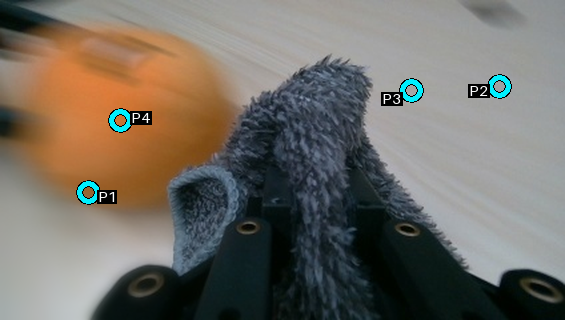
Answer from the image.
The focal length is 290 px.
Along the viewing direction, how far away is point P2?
approximately 10.6 inches

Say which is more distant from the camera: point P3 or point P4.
point P3

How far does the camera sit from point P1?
approximately 6.6 inches

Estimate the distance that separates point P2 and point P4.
approximately 12.4 inches

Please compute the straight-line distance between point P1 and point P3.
approximately 10.8 inches

